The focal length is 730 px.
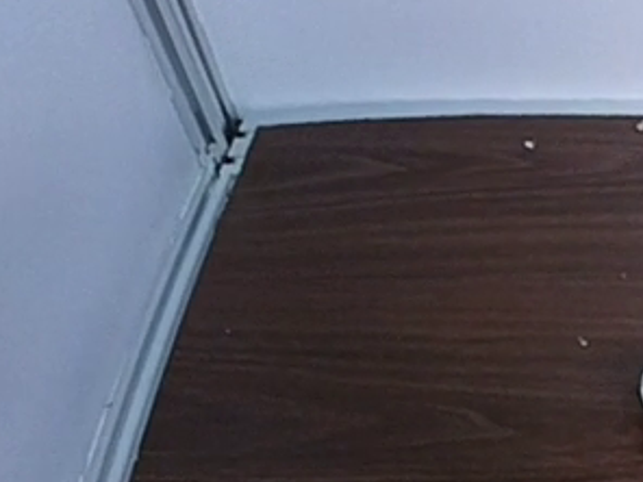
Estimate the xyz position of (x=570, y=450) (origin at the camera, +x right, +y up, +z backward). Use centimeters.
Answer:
(11.5, -9.8, -31.8)

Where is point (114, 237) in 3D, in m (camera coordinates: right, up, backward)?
(-0.138, 0.004, -0.477)

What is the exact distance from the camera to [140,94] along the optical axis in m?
0.507

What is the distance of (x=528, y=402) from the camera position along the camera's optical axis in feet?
1.121

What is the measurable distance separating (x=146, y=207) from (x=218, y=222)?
64mm

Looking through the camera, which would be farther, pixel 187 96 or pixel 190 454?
pixel 187 96

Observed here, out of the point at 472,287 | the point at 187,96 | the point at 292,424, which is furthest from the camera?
the point at 187,96

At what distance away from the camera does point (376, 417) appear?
1.176 ft

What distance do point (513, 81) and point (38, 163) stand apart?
0.320 meters

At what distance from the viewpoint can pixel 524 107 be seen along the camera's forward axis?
1.621ft

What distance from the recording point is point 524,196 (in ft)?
1.425

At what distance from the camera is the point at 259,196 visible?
0.496m

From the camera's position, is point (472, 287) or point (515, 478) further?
point (472, 287)

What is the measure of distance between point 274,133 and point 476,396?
269mm

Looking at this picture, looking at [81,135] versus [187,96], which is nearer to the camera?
[81,135]

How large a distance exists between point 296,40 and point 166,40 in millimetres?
96

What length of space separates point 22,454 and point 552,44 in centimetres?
41.7

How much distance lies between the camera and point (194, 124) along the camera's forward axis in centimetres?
57.4

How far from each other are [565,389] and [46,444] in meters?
0.289

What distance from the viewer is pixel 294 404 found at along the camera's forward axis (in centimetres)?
37.7

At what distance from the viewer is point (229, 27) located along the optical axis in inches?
20.91

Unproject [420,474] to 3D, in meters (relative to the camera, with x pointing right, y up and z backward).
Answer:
(0.045, -0.110, -0.332)

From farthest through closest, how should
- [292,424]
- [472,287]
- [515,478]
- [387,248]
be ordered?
[387,248] → [472,287] → [292,424] → [515,478]
